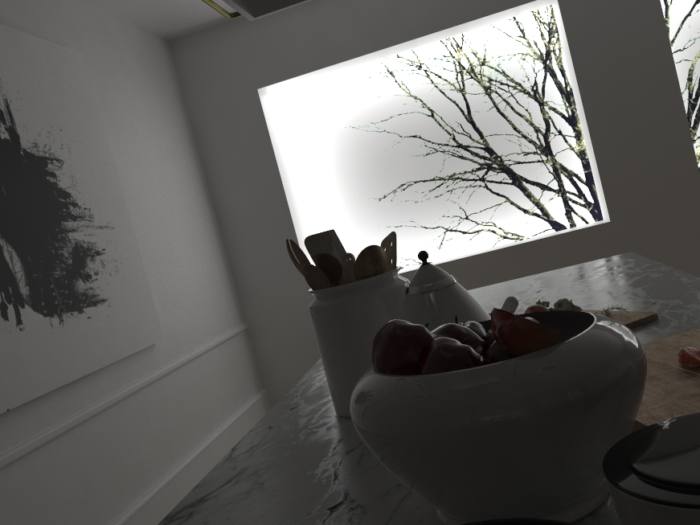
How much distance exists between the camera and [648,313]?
1.26m

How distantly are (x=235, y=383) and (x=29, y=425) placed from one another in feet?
5.74

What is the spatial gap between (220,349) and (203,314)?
0.23m

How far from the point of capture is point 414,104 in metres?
4.46

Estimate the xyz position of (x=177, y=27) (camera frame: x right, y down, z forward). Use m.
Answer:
(-0.99, -1.34, 4.09)

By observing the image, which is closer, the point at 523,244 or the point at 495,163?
the point at 523,244

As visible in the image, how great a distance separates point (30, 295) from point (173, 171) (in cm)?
161

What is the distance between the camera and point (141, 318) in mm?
3060

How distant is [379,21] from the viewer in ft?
13.3

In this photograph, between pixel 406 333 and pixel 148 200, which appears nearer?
pixel 406 333

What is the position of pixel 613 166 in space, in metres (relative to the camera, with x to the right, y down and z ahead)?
(1.43, -0.52, 3.90)

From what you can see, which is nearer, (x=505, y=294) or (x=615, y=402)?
(x=615, y=402)

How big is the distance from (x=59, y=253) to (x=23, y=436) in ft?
2.26

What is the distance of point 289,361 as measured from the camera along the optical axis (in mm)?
4338

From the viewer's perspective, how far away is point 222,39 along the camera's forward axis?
166 inches

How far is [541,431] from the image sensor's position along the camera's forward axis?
0.54 m

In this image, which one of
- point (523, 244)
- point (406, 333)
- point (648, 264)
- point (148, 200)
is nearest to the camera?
point (406, 333)

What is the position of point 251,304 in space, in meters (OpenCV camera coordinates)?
(-0.60, 0.26, 4.35)

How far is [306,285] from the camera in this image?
4.27 m

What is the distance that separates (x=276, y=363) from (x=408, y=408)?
12.6ft

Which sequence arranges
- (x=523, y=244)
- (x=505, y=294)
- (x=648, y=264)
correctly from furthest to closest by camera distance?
1. (x=523, y=244)
2. (x=505, y=294)
3. (x=648, y=264)

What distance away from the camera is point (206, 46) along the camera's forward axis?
4.25 meters

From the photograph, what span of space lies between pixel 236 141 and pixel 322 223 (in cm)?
78
